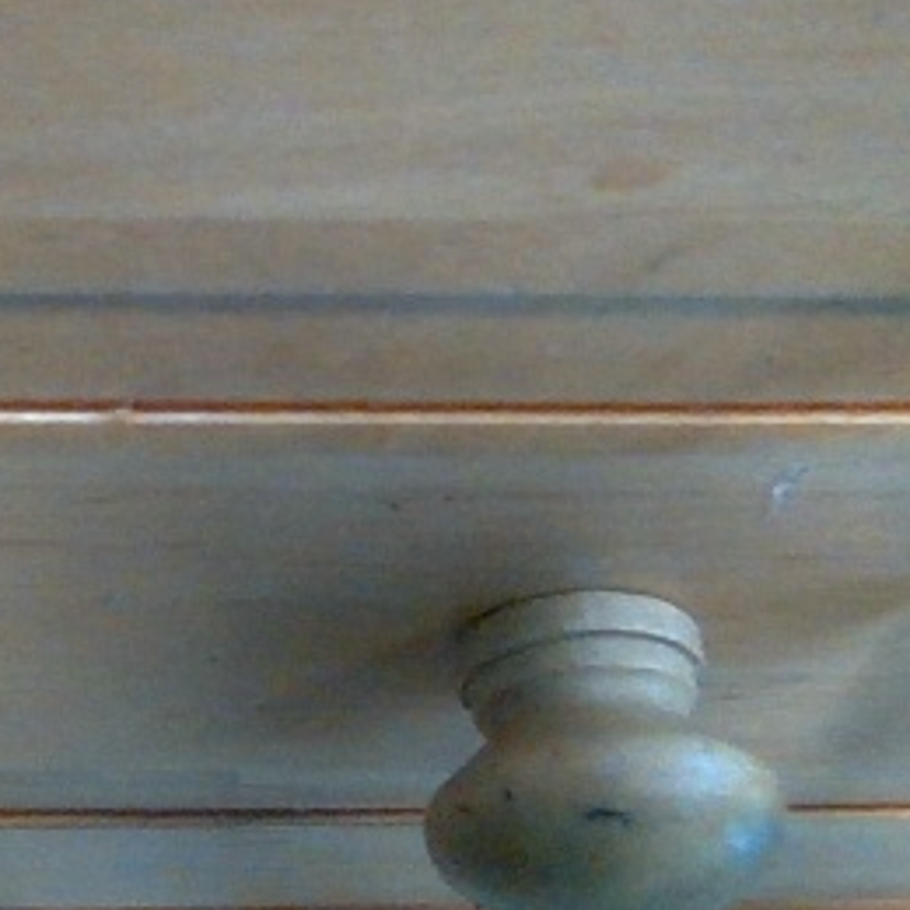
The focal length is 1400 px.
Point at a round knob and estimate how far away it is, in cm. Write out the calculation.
Position in the image: (600, 820)
Edges: (467, 764), (761, 764)
Size in the image = 761 - 467 = 294 px
Real size ≈ 2.0 cm
Distance from the camera = focal length × real size / size in the image = 1400 × 2.0 / 294 = 9.5 cm
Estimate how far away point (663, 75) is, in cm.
6.3
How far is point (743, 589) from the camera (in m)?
0.10
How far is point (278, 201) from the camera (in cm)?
6.9
